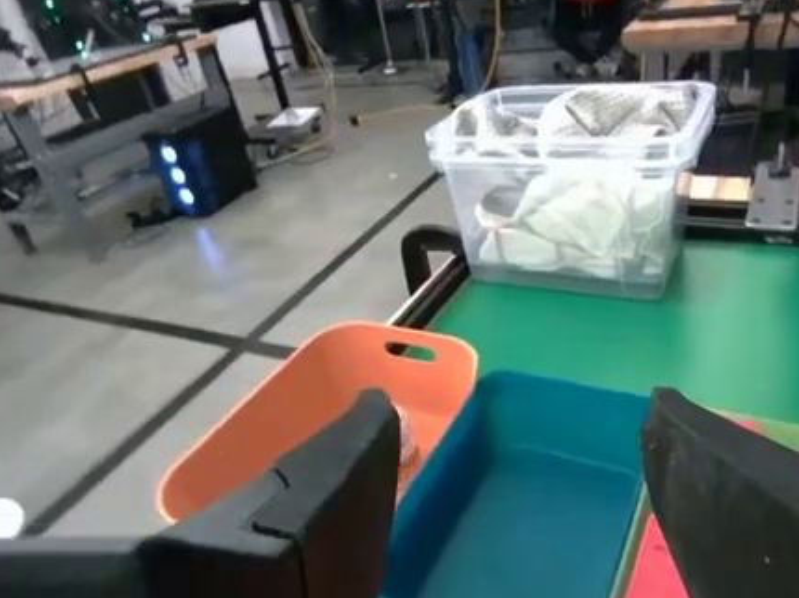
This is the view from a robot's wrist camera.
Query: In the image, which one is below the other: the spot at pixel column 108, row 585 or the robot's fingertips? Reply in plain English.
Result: In the image, the spot at pixel column 108, row 585 is below the robot's fingertips.
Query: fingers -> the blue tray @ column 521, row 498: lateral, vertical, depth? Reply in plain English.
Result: 3.1 cm to the right, 21.6 cm down and 26.7 cm forward to reach the blue tray @ column 521, row 498.
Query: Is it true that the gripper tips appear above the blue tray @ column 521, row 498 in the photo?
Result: Yes.
